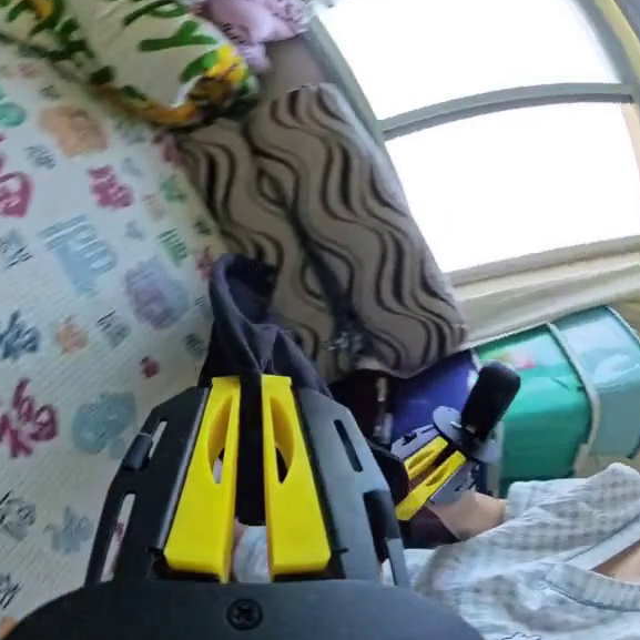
Operator: Which is farther away in this picture, the point at (329, 197) or the point at (140, 347)?
Robot: the point at (329, 197)
Operator: What is the depth value of the point at (23, 251)?
Robot: 41.1 cm
Operator: Tell me how far it is between the point at (140, 347) and the point at (219, 135).
Robot: 83.5 cm
Operator: Distance from camera: which is greater, the point at (34, 236) or the point at (219, 135)?
Robot: the point at (219, 135)
Operator: How much distance separates the camera from the point at (374, 294)?
Robot: 117.4 cm
Operator: What depth does the camera see the point at (314, 224) at?
Robot: 112.1 cm
Operator: How far is the point at (314, 224) to the point at (34, 236)?
Robot: 87.9 cm
